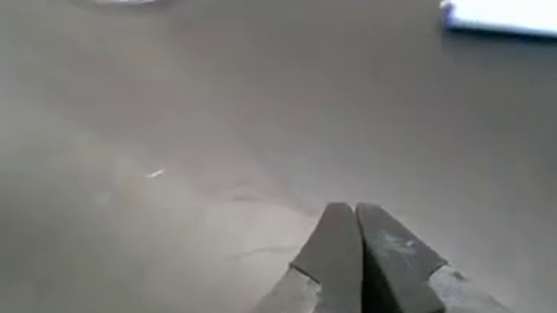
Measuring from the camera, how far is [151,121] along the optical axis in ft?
0.38

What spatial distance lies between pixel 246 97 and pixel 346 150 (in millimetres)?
26

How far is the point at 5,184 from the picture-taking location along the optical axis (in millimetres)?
110

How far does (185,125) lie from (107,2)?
44 millimetres

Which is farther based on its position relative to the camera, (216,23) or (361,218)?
(216,23)

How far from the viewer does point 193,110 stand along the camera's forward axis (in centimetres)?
11.5

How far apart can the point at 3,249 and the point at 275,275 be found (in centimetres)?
5.6

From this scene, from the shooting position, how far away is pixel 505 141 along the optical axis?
108mm

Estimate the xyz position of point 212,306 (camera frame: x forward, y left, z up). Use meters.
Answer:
(0.097, 0.013, -0.029)

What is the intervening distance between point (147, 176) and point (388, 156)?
52 millimetres

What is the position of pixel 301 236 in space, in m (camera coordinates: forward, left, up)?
(0.102, -0.005, -0.016)

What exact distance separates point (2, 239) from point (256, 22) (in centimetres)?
7.5

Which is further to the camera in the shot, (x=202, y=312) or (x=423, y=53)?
(x=423, y=53)

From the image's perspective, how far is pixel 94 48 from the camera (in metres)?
0.12

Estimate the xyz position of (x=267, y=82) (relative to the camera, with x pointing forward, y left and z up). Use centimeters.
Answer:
(11.7, 0.2, 1.7)

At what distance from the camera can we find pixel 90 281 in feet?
0.33

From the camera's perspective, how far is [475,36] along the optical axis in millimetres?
120

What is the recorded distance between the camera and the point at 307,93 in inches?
4.54

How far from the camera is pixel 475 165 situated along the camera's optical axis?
0.11 meters

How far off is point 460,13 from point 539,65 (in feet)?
0.07
